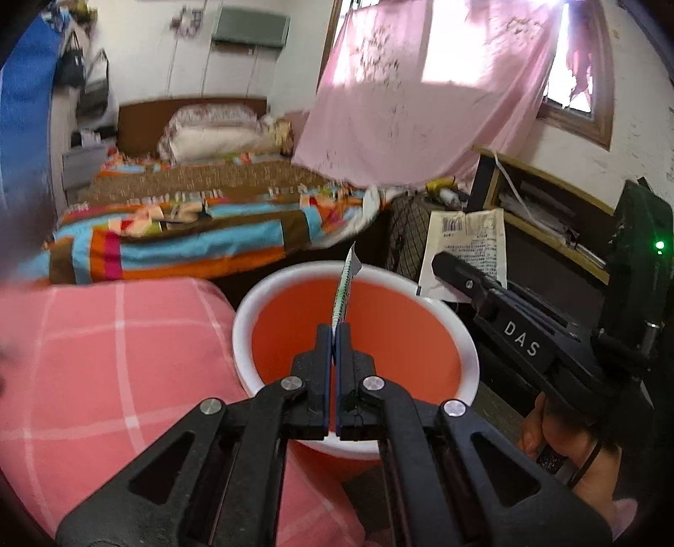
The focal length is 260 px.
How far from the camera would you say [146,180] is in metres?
1.045

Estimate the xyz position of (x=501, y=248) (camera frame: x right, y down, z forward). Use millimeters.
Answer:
(111, -13, 145)

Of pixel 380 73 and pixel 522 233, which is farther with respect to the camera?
pixel 380 73

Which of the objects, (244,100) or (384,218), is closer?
(384,218)

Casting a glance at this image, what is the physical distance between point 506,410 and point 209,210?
117.6cm

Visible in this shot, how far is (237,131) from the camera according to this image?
1636 mm

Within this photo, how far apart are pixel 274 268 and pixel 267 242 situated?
0.211 ft

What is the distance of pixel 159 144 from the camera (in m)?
1.552

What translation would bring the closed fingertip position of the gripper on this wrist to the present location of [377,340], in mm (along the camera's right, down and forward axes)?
(71, 78, 259)

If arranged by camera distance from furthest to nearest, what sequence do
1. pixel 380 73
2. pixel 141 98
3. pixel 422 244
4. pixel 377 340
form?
pixel 141 98
pixel 380 73
pixel 422 244
pixel 377 340

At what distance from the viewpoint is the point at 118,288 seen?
0.219 metres

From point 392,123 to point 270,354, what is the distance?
1.214 metres

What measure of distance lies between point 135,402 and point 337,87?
5.680 ft

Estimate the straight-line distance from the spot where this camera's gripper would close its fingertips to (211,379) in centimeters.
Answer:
12.0

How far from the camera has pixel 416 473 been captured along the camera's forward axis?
4.3 centimetres

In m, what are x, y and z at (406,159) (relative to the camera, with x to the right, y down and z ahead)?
(0.343, -0.505, 1.089)

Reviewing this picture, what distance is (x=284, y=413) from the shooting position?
0.068m

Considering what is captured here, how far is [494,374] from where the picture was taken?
2.458 ft

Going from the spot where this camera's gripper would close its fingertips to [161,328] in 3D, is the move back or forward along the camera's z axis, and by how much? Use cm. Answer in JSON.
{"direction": "forward", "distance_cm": 6.7}

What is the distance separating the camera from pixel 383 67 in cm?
105.7

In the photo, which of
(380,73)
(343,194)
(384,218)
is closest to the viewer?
(384,218)

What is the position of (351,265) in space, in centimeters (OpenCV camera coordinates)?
(1.1, -0.2, 15.4)

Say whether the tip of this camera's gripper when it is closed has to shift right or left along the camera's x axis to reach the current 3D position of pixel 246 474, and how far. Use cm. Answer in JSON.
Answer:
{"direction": "left", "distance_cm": 1.9}

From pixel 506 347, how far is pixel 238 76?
2.720m

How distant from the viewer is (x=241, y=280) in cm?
57.4

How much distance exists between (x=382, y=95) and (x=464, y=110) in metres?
0.490

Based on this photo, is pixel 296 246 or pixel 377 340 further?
pixel 296 246
